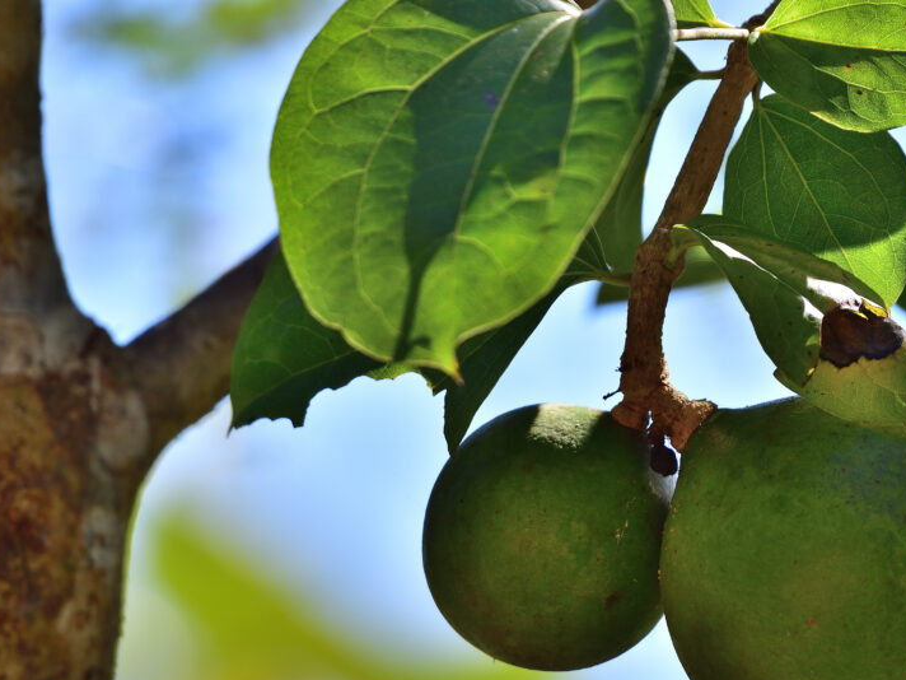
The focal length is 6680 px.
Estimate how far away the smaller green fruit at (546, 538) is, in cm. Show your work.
Edges: (546, 404), (546, 671)
Physical size ≈ 5.9 cm
Apparent size = 671 - 404 = 267 px
Depth = focal length · physical size / apparent size = 6680 · 5.9 / 267 = 147.6 cm
